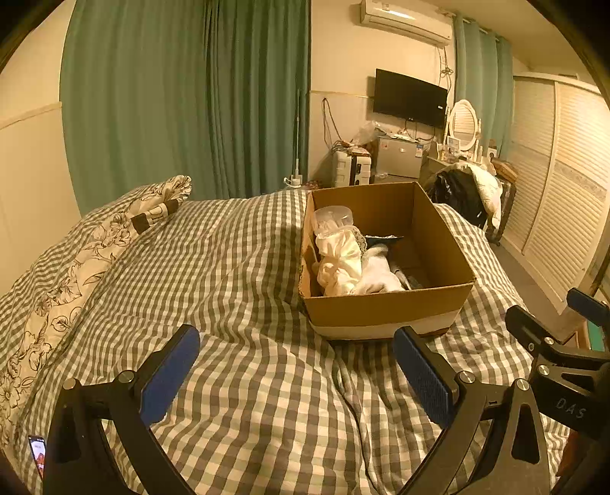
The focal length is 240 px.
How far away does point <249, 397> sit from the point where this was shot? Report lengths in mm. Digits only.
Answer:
176
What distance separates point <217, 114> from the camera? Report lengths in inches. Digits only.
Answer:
69.2
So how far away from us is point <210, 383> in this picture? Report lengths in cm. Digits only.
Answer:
19.2
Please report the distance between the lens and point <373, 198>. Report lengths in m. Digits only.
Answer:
0.365
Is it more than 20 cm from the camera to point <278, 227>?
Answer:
yes
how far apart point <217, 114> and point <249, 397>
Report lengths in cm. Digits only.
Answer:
226.2
